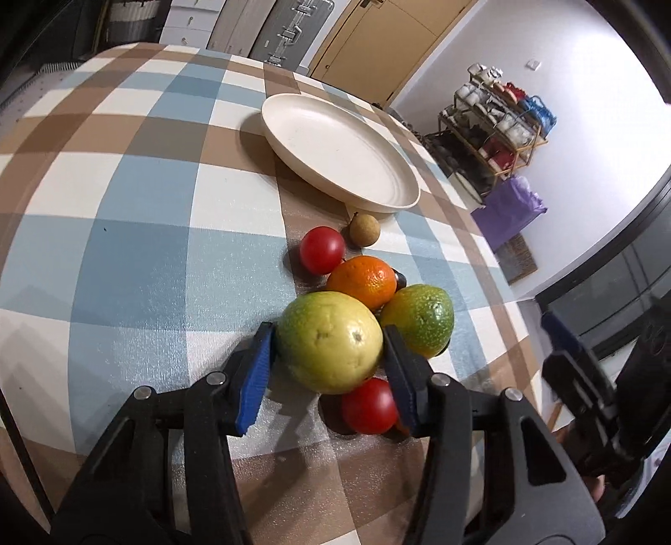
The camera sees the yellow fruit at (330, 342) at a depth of 9.9 centimeters.
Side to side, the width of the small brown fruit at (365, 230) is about 2.5 centimeters.
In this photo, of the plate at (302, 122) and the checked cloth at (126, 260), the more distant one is the plate.
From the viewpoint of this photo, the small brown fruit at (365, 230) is 19.6 centimeters away.
